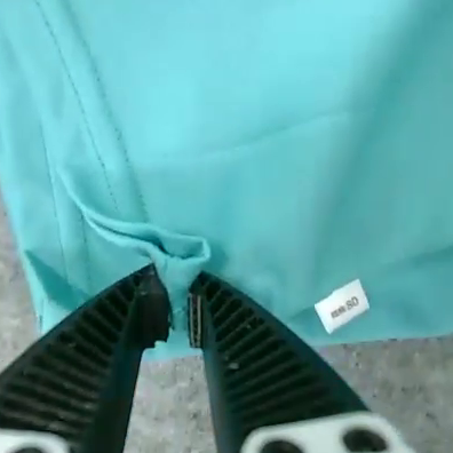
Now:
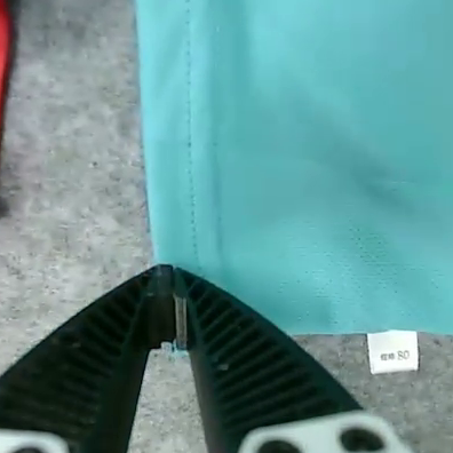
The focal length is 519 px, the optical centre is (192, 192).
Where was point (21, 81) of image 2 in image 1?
out of view
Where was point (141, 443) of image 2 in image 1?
out of view
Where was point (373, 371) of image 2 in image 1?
hidden
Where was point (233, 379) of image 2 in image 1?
on the gripper
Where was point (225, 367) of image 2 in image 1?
on the gripper
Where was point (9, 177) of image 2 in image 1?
out of view
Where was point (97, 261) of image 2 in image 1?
out of view
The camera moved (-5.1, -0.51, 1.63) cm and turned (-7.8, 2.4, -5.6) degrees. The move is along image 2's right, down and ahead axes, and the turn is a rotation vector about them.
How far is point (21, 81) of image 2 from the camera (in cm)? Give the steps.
Same point in image 1: out of view, so can't triangulate
Estimated depth ≈ 13.6 cm
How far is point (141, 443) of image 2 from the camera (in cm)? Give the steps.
Same point in image 1: out of view, so can't triangulate
Estimated depth ≈ 18.9 cm
